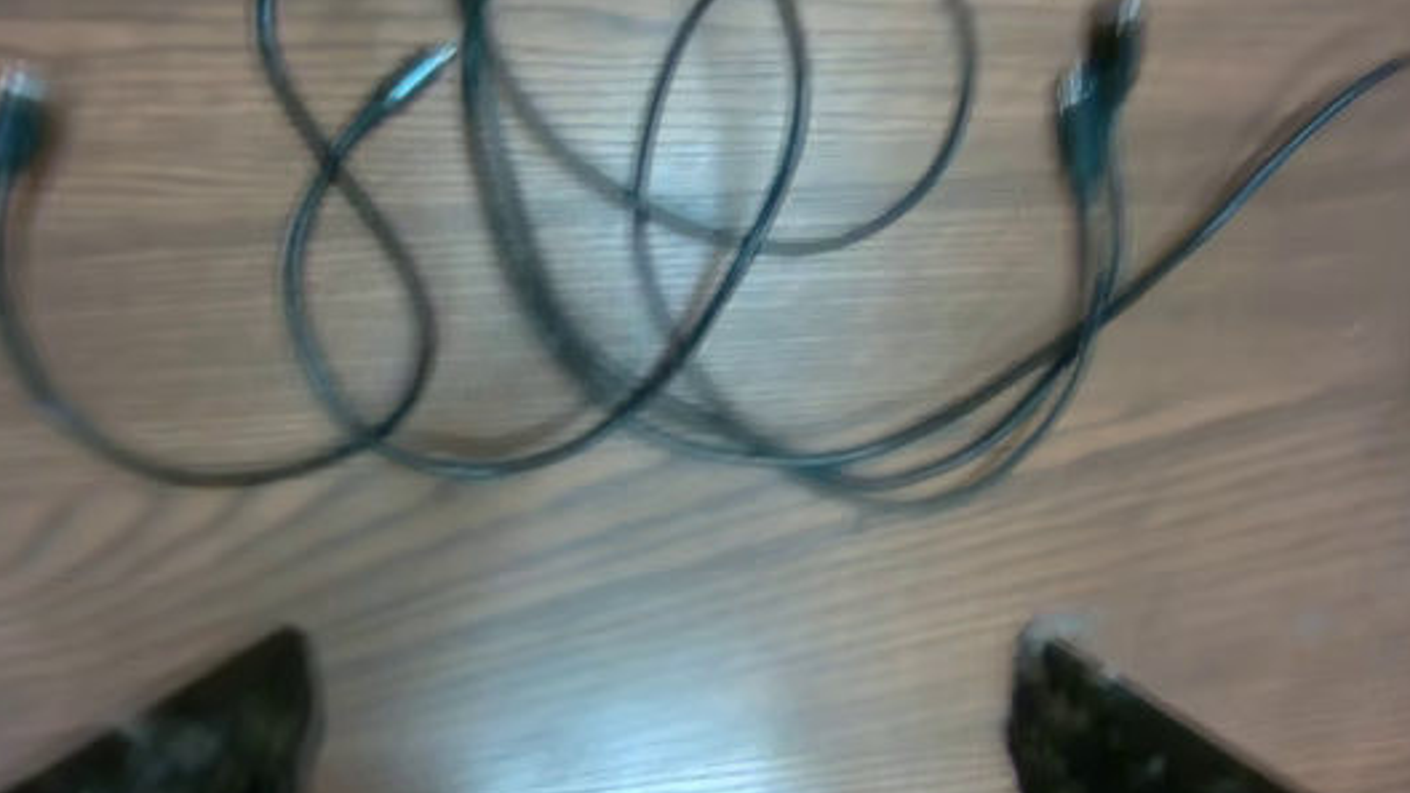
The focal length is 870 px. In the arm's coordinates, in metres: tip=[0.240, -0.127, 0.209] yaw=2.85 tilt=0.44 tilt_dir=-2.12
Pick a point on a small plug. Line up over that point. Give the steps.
Small plug: pixel (20, 97)
Going straight down, the gripper lands at: (595, 445)
Offset right in the image ≈ -0.191 m
Offset up in the image ≈ 0.115 m
Image right, in the arm's axes = (cos(yaw), sin(yaw)) = (cos(2.85), sin(2.85)) = (-0.958, 0.287)
Image up, in the arm's axes = (-sin(yaw), cos(yaw)) = (-0.287, -0.958)
Move = offset right × image right + offset up × image up = -0.191 × (-0.958, 0.287) + 0.115 × (-0.287, -0.958) = (0.150, -0.165) m
New position = tip + move = (0.240, -0.127) + (0.150, -0.165) = (0.390, -0.292) m
Length of the move = √(0.150² + (-0.165)²) = 0.223 m
Lined up already (within 0.02 m)? 0.223 ≥ 0.02, so no
